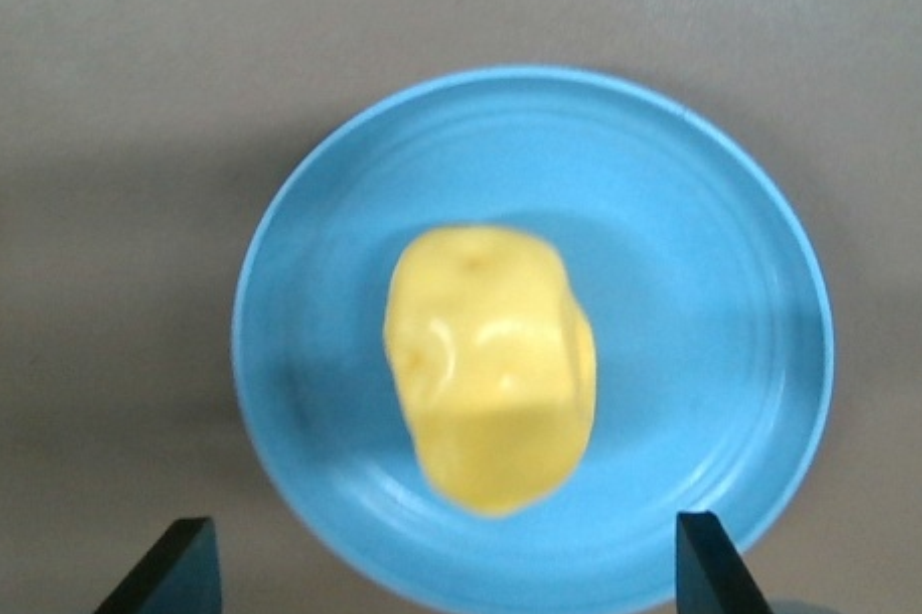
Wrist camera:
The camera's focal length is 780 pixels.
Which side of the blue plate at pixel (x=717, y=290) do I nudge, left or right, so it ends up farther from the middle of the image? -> left
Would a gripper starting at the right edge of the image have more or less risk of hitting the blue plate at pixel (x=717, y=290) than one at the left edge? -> more
